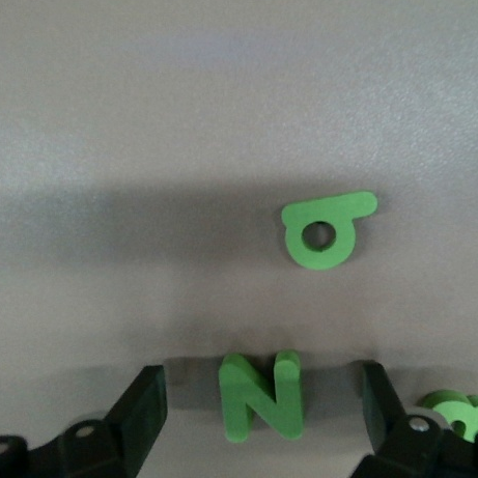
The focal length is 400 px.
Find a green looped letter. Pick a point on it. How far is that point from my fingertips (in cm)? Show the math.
Where the fingertips would meet: at (264, 376), depth ≈ 16.4 cm
Green looped letter: at (337, 211), depth ≈ 13.5 cm
Ahead = object depth − fingertip depth = 13.5 − 16.4 = -2.9 cm
Right of the fingertips ≈ 2.7 cm
Down from the fingertips ≈ -6.6 cm
Straight-line distance = √(ahead² + right² + down²) = √((-2.9)² + 2.7² + (-6.6)²) = 7.7 cm
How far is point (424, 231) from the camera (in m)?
0.14
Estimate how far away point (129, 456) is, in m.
0.12
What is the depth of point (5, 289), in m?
0.15
